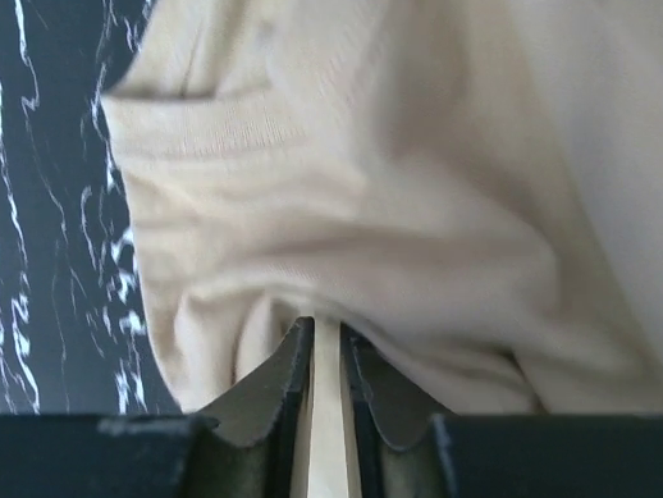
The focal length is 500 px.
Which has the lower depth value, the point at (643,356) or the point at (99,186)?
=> The point at (643,356)
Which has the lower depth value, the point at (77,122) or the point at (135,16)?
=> The point at (135,16)
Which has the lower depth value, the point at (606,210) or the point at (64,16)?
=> The point at (606,210)
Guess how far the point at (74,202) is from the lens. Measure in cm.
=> 24 centimetres
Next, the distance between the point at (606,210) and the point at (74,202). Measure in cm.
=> 22 centimetres
